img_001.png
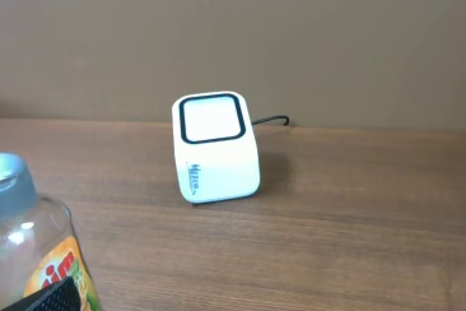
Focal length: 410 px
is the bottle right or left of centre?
Left
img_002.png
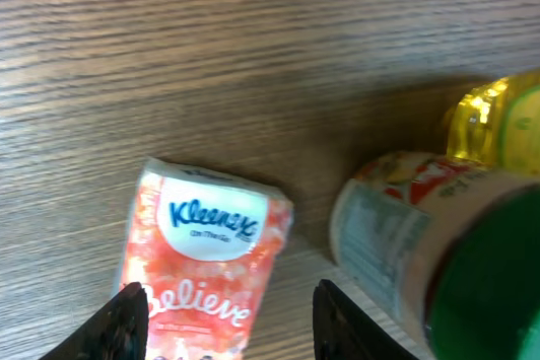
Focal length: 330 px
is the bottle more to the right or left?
Right
